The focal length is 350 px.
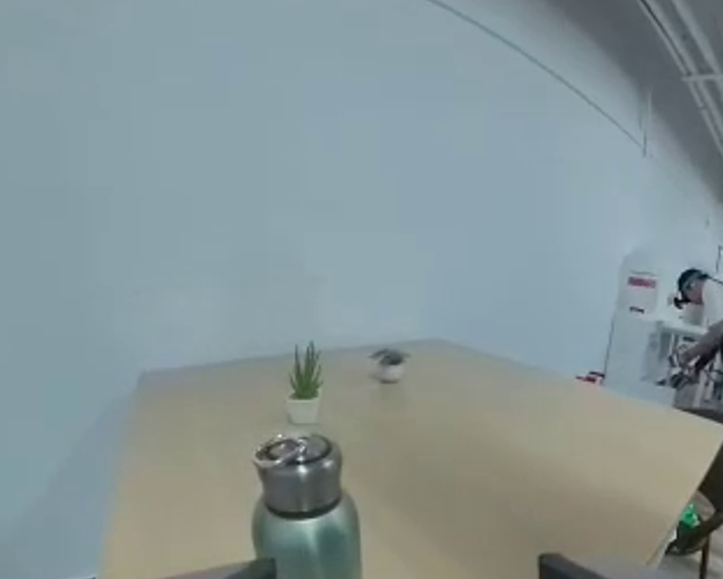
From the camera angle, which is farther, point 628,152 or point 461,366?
point 628,152

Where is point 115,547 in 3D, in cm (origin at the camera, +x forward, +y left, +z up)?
(25.8, 26.0, -23.5)

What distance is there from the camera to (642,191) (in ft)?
7.591

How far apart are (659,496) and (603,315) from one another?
2.227 m

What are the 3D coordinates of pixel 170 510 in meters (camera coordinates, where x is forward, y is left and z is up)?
(0.325, 0.225, -0.232)

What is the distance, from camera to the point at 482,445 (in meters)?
0.487

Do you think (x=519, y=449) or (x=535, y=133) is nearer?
(x=519, y=449)

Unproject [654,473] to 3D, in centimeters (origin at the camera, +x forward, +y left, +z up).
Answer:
(35.7, -43.2, -25.1)

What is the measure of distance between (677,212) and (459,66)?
2.916m

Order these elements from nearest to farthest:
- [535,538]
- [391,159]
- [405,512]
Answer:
[535,538] → [405,512] → [391,159]

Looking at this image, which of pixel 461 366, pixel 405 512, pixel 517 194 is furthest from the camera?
pixel 517 194

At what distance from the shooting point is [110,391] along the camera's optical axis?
3.067ft

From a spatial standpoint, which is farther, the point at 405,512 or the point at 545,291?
the point at 545,291

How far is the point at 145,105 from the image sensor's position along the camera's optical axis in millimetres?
973

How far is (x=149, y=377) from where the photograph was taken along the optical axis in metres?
0.892

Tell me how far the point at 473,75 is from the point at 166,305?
1540 mm

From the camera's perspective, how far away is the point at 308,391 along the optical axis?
0.570 metres

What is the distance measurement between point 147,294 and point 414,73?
125.1 centimetres

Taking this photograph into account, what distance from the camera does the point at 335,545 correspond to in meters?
0.185

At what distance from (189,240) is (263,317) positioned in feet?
1.069

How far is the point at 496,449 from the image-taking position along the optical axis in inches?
18.39

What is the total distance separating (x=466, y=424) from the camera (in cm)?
56.6

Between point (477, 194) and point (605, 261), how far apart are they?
126.8cm
